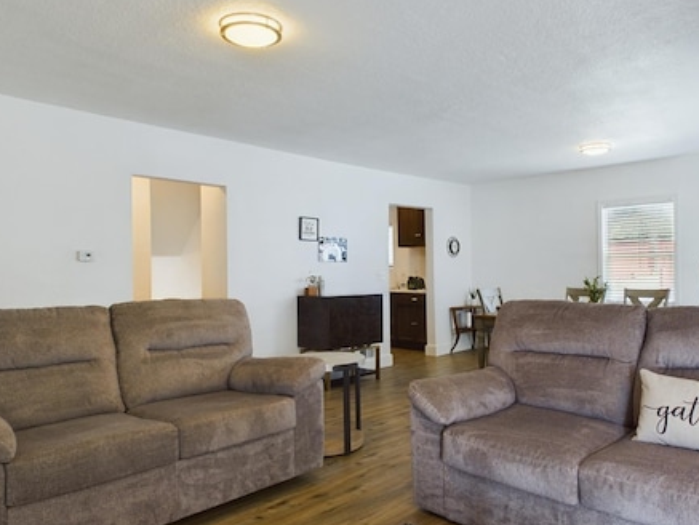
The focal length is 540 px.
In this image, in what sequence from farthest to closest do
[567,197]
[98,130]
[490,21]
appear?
[567,197], [98,130], [490,21]

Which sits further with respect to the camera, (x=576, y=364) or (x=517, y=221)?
(x=517, y=221)

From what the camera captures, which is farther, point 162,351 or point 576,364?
point 162,351

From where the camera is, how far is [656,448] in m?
2.12

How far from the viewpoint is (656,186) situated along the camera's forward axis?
20.1 feet

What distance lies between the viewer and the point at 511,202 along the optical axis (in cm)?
759

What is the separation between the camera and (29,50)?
318 centimetres

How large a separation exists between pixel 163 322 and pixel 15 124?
2062 millimetres

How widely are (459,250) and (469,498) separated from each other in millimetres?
5659

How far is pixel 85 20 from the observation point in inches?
109

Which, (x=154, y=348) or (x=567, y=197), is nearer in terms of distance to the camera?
(x=154, y=348)

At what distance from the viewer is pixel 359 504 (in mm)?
2864

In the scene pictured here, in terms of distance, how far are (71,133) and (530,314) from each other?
12.1 ft

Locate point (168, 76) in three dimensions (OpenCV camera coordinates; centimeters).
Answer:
(-115, -121, 355)

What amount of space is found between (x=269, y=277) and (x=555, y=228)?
3928 millimetres

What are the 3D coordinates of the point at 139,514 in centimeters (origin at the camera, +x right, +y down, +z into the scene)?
(-90, 109, 255)

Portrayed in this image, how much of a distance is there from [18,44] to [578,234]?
6.18 metres

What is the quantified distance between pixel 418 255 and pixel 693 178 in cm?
402

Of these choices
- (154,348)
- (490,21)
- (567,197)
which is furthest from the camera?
(567,197)

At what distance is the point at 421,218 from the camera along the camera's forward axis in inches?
314

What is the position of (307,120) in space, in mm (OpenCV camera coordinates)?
(-338, -1190, 4526)

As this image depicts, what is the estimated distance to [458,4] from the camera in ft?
8.07

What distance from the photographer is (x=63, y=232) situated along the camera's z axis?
14.3ft
